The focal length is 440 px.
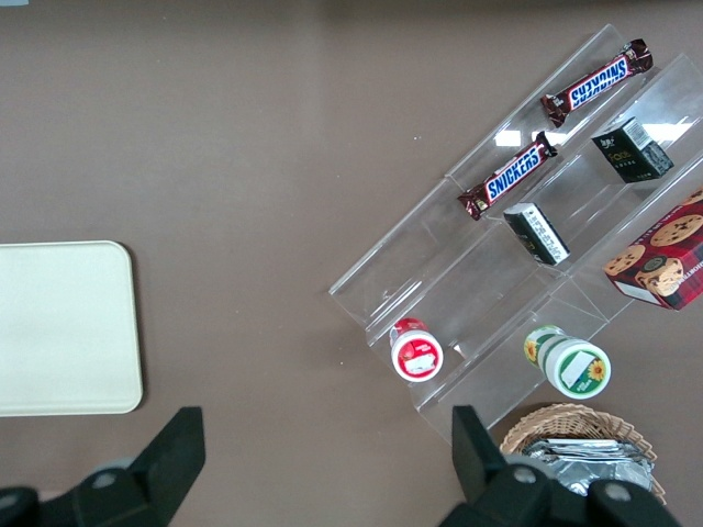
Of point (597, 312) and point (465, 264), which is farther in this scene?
point (465, 264)

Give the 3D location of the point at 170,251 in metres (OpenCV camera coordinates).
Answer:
(-0.268, -0.012, 0.624)

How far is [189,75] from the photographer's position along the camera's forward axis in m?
0.60

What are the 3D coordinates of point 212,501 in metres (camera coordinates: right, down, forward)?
(-0.220, 0.365, 0.664)

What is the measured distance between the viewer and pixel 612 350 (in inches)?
24.64

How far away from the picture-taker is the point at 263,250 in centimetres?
62.1

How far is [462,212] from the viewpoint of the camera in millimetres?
609

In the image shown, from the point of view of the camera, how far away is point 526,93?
1.952ft

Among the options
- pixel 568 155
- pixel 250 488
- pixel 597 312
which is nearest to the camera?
pixel 597 312

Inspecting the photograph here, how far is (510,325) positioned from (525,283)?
8.4 cm

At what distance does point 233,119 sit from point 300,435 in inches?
18.35

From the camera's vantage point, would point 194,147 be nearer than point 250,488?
Yes

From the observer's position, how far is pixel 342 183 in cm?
61.0

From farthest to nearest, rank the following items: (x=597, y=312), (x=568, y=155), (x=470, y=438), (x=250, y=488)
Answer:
(x=250, y=488)
(x=568, y=155)
(x=597, y=312)
(x=470, y=438)

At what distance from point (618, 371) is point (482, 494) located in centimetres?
64.5

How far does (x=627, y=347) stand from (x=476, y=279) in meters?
0.24

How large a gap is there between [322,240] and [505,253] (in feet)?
0.85

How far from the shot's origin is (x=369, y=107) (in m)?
0.60

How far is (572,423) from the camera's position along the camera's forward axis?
0.63 m

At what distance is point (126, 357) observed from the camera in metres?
0.64

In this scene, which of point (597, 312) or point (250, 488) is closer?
point (597, 312)

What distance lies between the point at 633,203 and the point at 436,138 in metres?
0.27

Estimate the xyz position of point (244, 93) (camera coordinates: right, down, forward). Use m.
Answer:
(-0.156, -0.228, 0.599)
